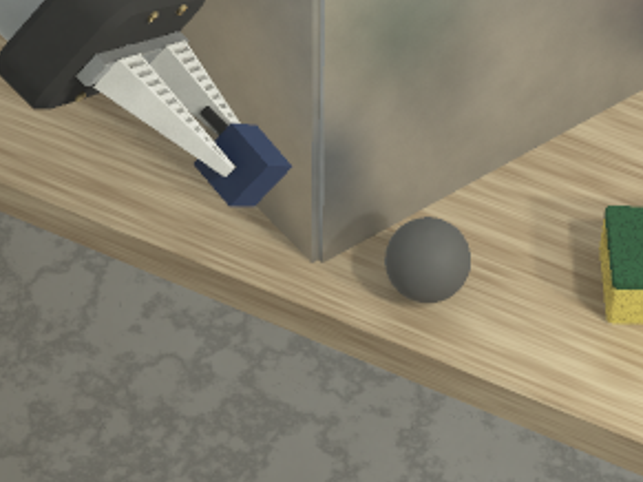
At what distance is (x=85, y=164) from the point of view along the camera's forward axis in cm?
119.6

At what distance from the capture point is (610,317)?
1.111 m

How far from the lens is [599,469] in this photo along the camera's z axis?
214.2cm

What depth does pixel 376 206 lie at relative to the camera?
1.143 meters
